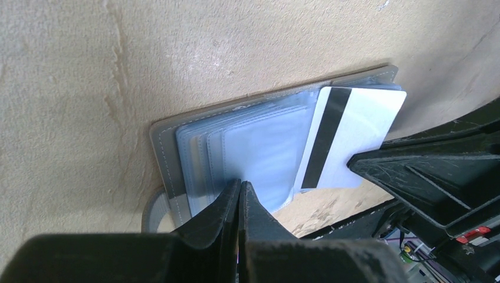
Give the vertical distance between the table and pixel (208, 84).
Its height is 0.0 cm.
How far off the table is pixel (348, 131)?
Its height is 1.6 cm.
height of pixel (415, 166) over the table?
Its height is 5.1 cm.
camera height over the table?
It's 9.7 cm up.
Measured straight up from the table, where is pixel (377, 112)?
Its height is 2.1 cm.
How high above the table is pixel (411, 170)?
Its height is 5.0 cm.
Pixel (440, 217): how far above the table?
Its height is 7.9 cm.
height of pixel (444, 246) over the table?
Its height is 8.7 cm.
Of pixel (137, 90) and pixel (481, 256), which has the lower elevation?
Pixel (137, 90) is lower.
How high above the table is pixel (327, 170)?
Its height is 1.5 cm.
